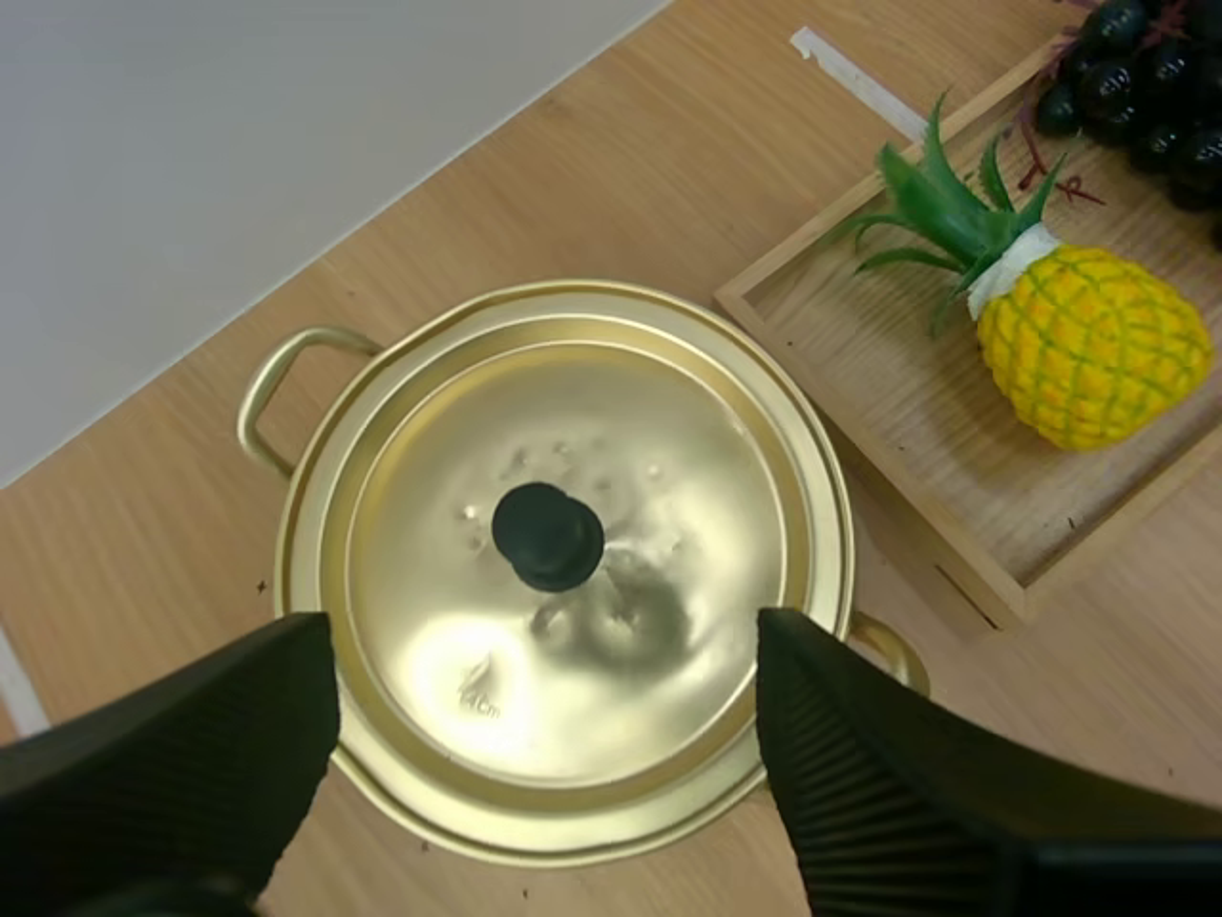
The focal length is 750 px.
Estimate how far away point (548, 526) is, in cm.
19.2
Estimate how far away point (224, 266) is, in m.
0.319
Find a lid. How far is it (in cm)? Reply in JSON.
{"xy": [575, 669], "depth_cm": 20.7}
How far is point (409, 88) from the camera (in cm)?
31.1
